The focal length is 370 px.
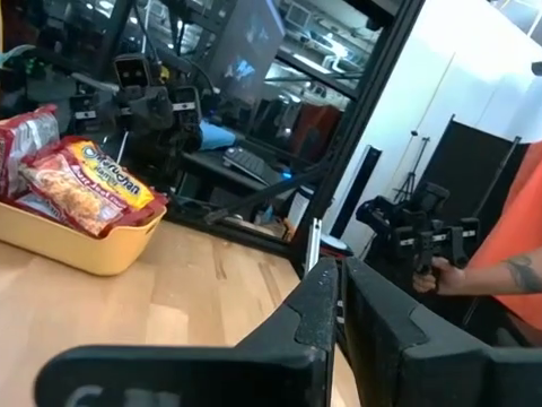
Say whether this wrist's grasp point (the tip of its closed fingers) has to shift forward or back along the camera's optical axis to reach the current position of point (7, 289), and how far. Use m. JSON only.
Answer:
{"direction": "forward", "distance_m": 0.284}

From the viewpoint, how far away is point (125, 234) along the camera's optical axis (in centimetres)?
46.7

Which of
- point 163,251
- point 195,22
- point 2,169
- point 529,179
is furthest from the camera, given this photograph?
point 529,179

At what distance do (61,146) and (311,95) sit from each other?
137.89 inches

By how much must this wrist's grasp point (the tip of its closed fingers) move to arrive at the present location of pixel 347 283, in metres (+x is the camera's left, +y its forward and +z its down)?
(0.001, -0.018, 0.000)

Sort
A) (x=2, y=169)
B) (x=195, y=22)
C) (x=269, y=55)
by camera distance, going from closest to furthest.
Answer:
(x=2, y=169) → (x=195, y=22) → (x=269, y=55)

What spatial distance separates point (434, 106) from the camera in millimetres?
3278

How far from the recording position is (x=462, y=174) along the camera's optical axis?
111.97 inches

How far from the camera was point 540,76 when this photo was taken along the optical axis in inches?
118.29

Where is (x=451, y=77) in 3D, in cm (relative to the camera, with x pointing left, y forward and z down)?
(-164.8, 320.9, -115.3)

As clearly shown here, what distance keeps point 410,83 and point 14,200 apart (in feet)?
11.263

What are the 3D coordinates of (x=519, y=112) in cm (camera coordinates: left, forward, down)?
(-224.1, 309.3, -82.0)

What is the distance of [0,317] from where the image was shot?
35.5 centimetres

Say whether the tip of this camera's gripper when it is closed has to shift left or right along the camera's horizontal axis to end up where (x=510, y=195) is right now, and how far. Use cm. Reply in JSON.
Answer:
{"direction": "right", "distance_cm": 168.2}

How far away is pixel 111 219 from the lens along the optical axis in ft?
1.539

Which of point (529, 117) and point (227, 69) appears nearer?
point (227, 69)

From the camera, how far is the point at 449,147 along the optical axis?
293.6 cm

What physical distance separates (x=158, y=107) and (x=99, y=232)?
20.6cm

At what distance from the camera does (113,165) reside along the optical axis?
1.724 ft

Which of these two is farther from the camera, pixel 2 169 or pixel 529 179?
pixel 529 179

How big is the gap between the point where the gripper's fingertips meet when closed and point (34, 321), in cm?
36.7

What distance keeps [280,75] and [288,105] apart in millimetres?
317

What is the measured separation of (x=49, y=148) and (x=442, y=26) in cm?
357.1

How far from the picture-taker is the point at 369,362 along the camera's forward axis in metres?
0.074

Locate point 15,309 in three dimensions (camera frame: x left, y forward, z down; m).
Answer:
(0.245, 0.371, 0.102)

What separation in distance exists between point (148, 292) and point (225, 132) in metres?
1.150

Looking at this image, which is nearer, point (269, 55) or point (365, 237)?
point (269, 55)
